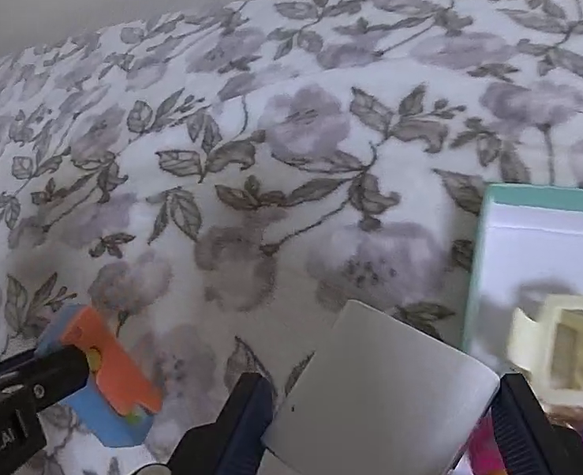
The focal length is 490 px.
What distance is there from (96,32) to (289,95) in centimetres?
38.1

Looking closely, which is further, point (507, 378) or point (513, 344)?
point (513, 344)

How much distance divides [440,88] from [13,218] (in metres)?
0.374

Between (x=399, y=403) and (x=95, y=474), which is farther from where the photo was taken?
(x=95, y=474)

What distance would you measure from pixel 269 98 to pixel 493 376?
0.290 metres

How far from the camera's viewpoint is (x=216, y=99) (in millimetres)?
384

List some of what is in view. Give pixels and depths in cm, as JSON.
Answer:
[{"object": "white plug-in charger", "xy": [380, 429], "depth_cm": 9.6}]

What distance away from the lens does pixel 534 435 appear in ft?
0.267

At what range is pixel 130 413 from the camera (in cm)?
21.1

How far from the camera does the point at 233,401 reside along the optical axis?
10.3 centimetres

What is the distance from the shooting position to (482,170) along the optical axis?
26.6 cm

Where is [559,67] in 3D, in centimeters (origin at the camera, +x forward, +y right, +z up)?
(29.4, 18.7, 12.5)

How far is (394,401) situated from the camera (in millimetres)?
98

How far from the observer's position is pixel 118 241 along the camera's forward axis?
32.4 centimetres

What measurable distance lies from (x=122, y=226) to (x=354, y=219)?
0.535ft

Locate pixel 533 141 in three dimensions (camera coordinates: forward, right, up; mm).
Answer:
(265, 145, 60)

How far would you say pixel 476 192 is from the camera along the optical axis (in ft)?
0.855

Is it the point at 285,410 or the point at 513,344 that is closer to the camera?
the point at 285,410
